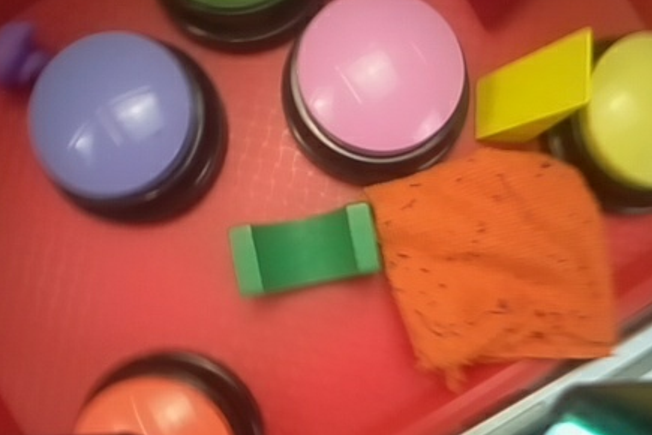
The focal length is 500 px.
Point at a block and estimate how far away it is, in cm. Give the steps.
Position in the image: (305, 249)
Edge pixels: (234, 265), (376, 236)
Size in the image = √((376 − 234)² + (265 − 236)²) = 145 px
Actual size ≈ 6.0 cm
Depth = focal length × actual size ÷ size in the image = 500 × 6.0 ÷ 145 = 20.7 cm
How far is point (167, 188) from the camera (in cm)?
21.1
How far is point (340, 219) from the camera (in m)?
0.216
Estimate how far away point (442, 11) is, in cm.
24.1
